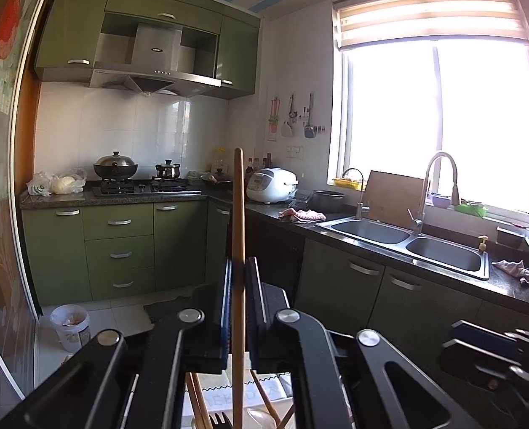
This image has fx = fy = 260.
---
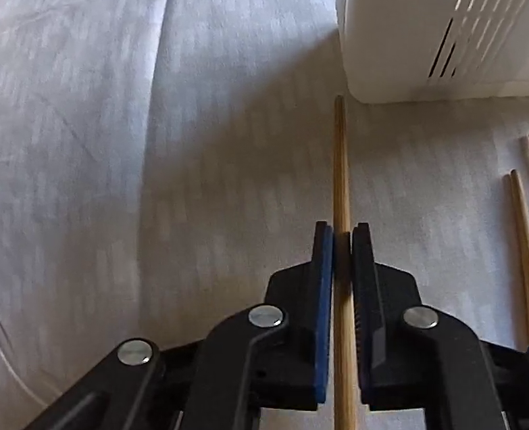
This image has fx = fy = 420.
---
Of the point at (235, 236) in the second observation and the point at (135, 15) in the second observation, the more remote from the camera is the point at (135, 15) in the second observation.
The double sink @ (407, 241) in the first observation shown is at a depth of 101.1 centimeters.
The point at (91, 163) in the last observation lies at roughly 17.0 centimeters from the camera.
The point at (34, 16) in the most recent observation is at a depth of 20.4 centimeters.
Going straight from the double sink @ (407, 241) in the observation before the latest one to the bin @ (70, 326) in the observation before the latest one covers 169.1 centimeters.
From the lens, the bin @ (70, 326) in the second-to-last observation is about 97.7 centimeters away.
